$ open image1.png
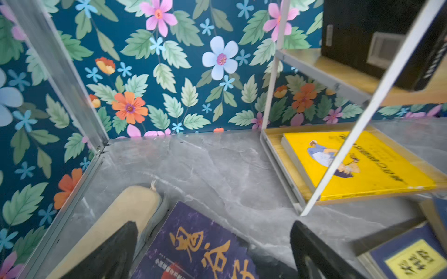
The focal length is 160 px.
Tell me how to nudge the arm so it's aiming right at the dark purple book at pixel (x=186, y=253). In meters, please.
left by 0.036 metres / down by 0.134 metres

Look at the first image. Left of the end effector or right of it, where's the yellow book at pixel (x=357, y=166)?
right

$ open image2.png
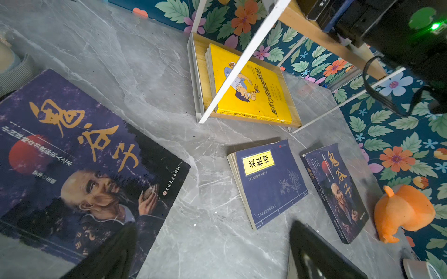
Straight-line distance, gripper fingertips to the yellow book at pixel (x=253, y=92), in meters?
0.310 metres

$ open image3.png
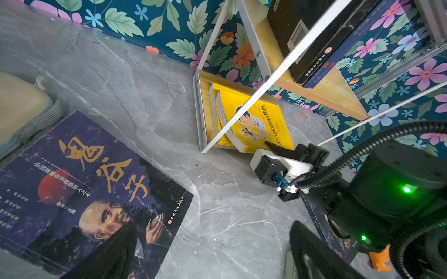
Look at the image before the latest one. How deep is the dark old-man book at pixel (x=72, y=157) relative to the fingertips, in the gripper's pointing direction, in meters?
0.095 metres

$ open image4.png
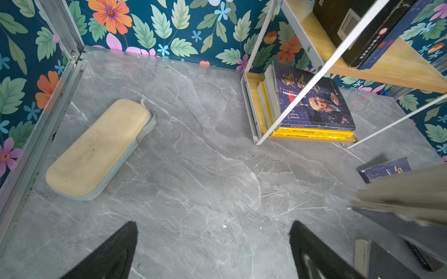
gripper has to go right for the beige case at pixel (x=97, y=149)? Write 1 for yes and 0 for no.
0

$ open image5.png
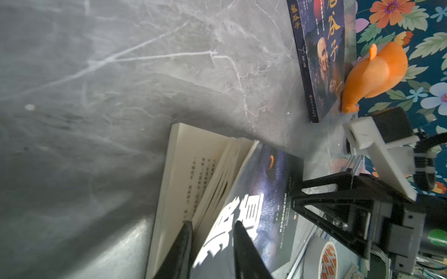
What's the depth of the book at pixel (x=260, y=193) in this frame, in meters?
0.161 metres

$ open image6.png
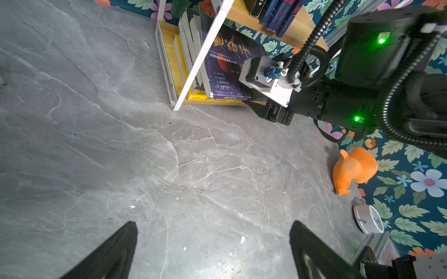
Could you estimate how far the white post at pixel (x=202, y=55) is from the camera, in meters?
0.213 metres

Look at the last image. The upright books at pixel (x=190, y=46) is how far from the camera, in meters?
0.296 metres

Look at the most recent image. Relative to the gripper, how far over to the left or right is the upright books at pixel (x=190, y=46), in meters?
left by 0.040 metres

